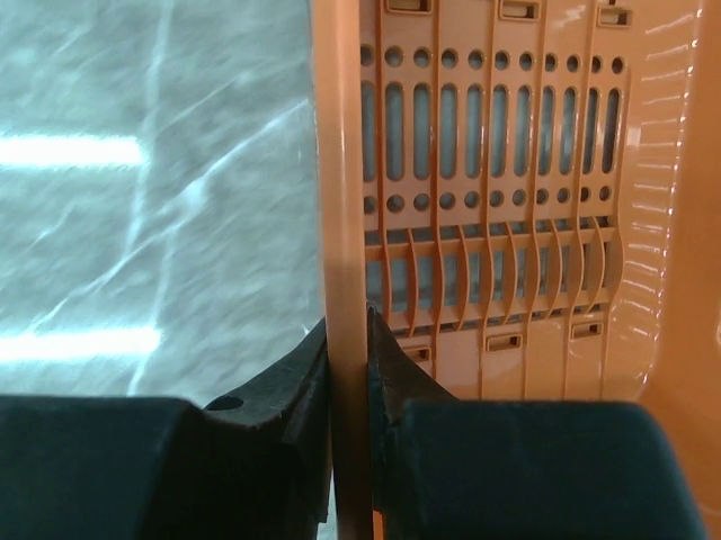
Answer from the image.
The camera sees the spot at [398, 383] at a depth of 87 millimetres.
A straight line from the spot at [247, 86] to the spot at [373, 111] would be 68 millimetres long.
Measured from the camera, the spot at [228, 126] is 235 millimetres away.
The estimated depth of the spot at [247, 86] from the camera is 233 millimetres.
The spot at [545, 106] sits 252 millimetres from the camera.
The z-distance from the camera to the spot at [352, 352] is 103 millimetres.
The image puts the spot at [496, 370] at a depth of 277 millimetres.
